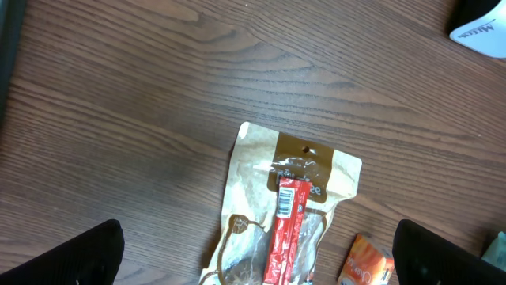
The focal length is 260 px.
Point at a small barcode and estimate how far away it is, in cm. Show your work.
Pixel: (285, 198)
Endpoints: (283, 218), (287, 187)
Apparent span = sqrt((287 - 283)^2 + (218 - 187)^2) = 31 px
Physical span ≈ 3.3 cm
Distance from the camera = focal length * physical span / apparent span = 260 * 3.3 / 31 = 27.7 cm
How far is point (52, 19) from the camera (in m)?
0.235
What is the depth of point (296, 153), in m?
0.284
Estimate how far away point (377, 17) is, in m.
0.285
